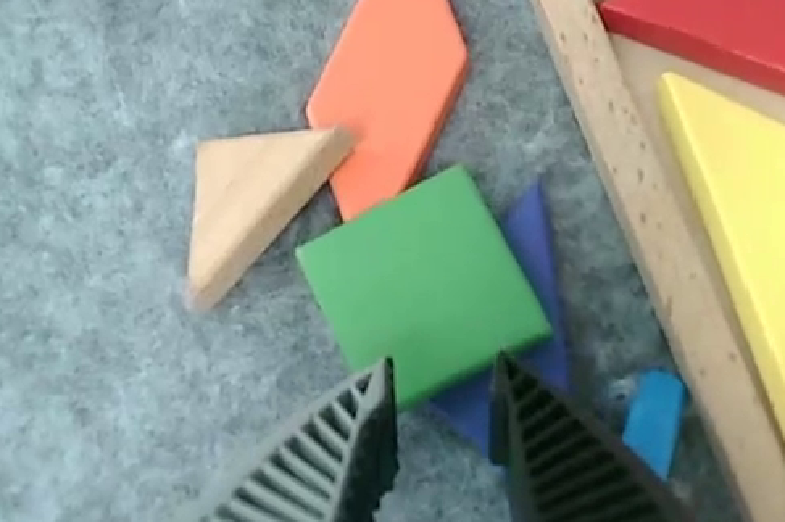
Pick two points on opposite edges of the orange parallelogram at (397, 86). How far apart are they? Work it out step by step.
True span ≈ 3.0 cm
Edge pixels: (331, 54), (450, 112)
Span in the image = √((450 - 331)² + (112 - 54)²) = 132 px
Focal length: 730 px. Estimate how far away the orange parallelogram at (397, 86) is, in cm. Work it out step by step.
Distance from the camera = focal length × true span / span in the image = 730 × 3.0 / 132 = 16.6 cm
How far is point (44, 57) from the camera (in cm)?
17.3
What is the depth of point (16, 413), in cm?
15.6
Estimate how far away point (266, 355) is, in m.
0.155
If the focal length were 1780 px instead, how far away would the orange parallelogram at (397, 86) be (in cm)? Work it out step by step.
Distance from the camera = focal length × true span / span in the image = 1780 × 3.0 / 132 = 40.5 cm
